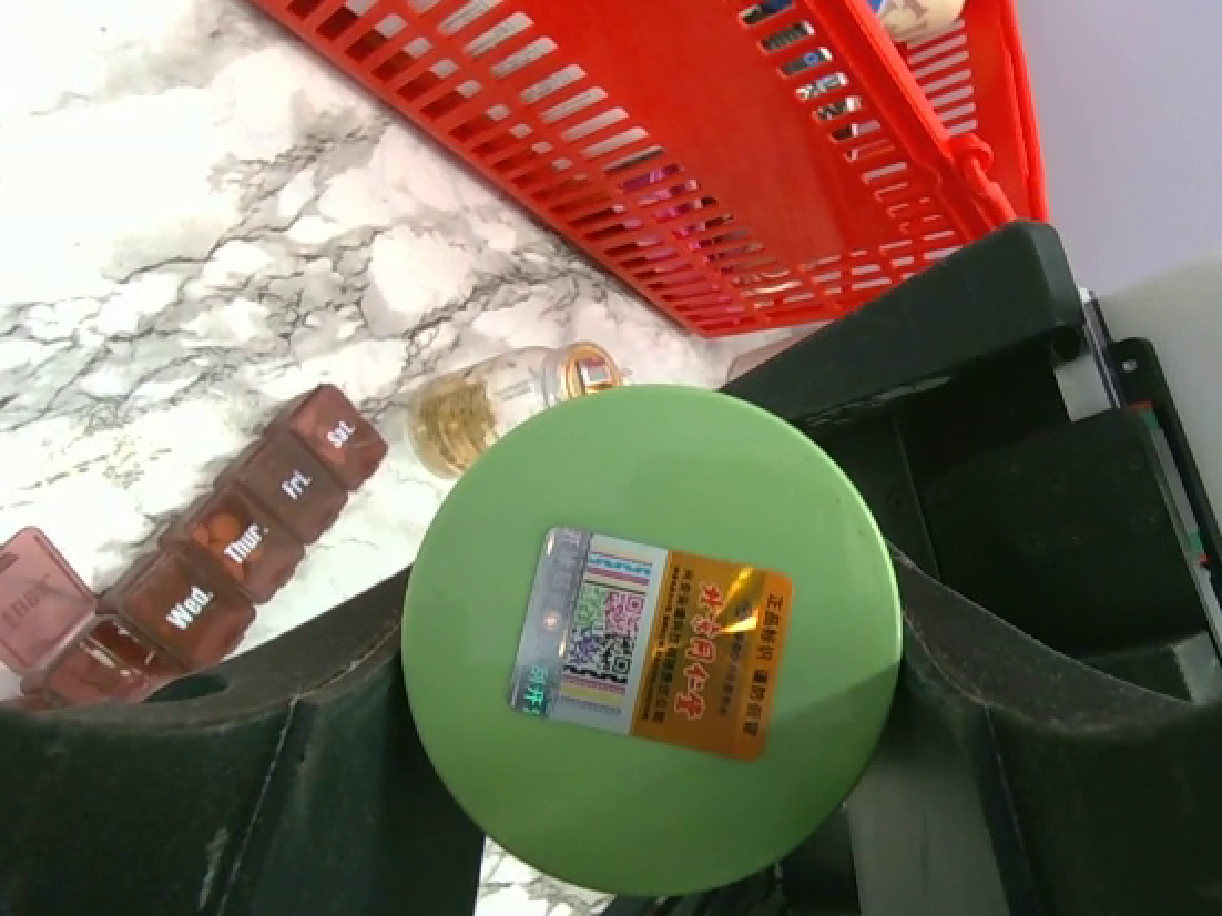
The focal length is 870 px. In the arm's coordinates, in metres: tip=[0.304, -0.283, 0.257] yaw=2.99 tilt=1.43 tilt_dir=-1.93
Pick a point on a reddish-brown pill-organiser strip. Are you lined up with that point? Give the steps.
Reddish-brown pill-organiser strip: at (178, 613)
Where the gripper would land, going straight down: (95, 657)
Error right in the image ≈ 0.019 m
Error up in the image ≈ 0.017 m
Image right, in the arm's axes = (cos(yaw), sin(yaw)) = (cos(2.99), sin(2.99)) = (-0.989, 0.151)
Image up, in the arm's axes = (-sin(yaw), cos(yaw)) = (-0.151, -0.989)
Move = error right × image right + error up × image up = 0.019 × (-0.989, 0.151) + 0.017 × (-0.151, -0.989) = (-0.021, -0.014) m
Goal = tip + move = (0.304, -0.283) + (-0.021, -0.014) = (0.283, -0.297) m
Distance to move = √((-0.021)² + (-0.014)²) = 0.025 m
Lined up (within 0.02 m)? 0.025 ≥ 0.02, so no
